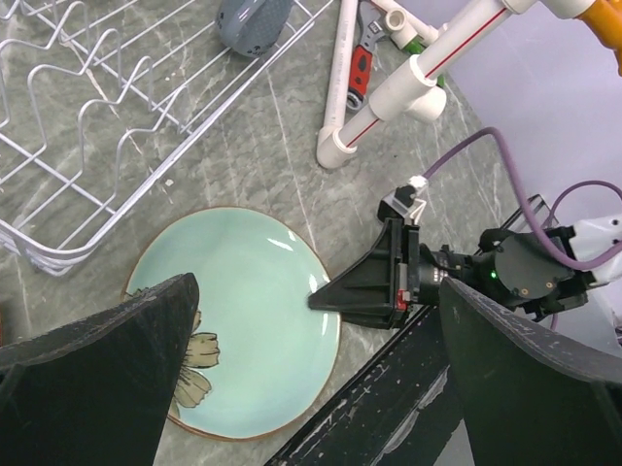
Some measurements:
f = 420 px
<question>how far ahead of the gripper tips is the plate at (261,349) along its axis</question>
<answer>79 millimetres.</answer>
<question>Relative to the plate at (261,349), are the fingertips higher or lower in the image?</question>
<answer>Higher.</answer>
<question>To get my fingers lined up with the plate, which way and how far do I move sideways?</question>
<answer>60 millimetres left.</answer>
